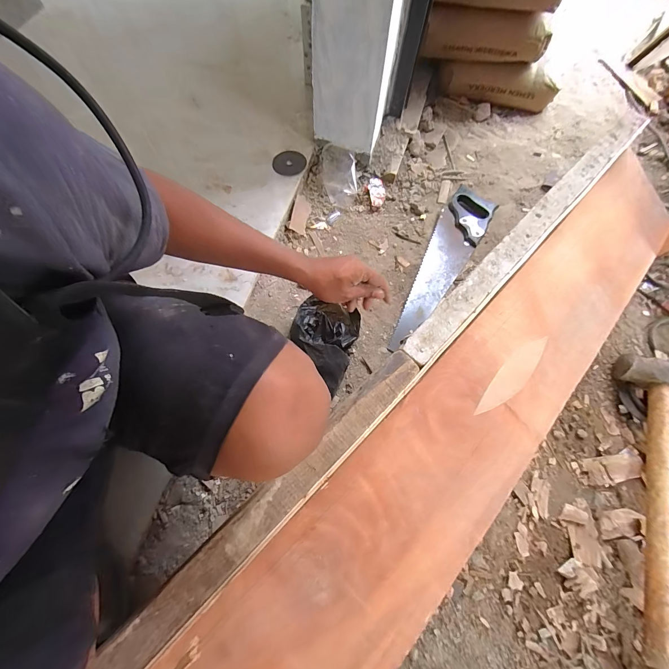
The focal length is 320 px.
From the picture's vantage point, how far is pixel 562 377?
1.984 feet

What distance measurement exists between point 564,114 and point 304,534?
58.82 inches

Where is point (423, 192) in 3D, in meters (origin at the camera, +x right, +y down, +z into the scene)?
(0.250, -0.401, 0.889)

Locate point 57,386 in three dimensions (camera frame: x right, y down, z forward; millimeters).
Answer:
(-162, 31, 185)

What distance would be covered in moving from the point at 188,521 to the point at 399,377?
1.441 ft

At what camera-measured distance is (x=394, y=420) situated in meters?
0.493

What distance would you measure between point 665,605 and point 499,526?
8.82 inches

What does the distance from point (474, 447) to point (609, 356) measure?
1.435 feet

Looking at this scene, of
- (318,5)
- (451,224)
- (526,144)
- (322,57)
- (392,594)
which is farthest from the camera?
(526,144)

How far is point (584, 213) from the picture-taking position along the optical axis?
0.704 meters

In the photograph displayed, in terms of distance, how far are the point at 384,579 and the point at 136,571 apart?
1.307 feet

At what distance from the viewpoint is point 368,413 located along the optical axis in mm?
444

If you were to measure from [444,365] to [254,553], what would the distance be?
1.268 ft

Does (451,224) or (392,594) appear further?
(451,224)

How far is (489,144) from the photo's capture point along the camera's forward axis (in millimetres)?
1007

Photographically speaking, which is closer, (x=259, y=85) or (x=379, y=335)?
(x=379, y=335)

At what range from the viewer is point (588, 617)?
52.3cm

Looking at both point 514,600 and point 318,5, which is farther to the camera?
point 318,5

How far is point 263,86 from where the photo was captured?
3.507 ft

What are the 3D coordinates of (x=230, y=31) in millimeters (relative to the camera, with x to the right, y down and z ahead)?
(-312, -911, 950)

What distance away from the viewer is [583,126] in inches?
42.54

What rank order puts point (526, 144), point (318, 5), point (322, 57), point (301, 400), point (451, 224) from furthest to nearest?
point (526, 144) > point (451, 224) > point (322, 57) > point (318, 5) > point (301, 400)

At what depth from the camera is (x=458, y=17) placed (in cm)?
89.3
